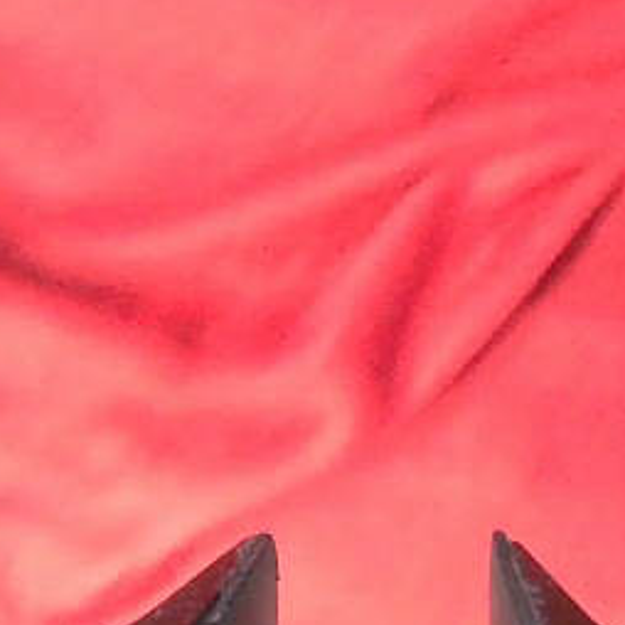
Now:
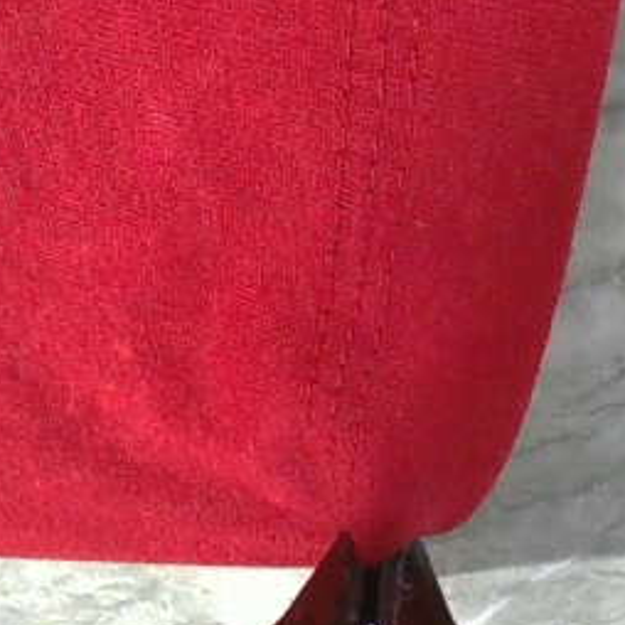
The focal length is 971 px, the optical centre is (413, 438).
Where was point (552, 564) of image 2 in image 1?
out of view
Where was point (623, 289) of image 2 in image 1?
out of view
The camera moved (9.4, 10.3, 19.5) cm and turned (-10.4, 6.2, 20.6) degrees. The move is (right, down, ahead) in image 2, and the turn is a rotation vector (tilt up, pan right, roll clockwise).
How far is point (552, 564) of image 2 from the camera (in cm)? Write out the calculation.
In image 1: out of view, so can't triangulate
Depth by eye ≈ 15.0 cm
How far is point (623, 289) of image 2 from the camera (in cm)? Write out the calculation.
In image 1: out of view, so can't triangulate
Depth by eye ≈ 11.5 cm
